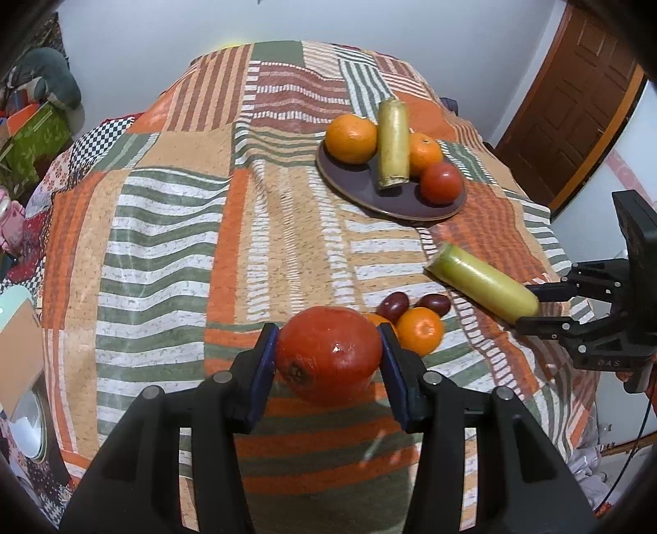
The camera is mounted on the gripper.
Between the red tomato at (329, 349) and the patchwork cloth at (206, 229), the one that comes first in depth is the red tomato.
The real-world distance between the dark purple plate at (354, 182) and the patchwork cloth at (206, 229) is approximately 16.6 centimetres.
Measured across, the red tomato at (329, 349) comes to 4.2 centimetres.
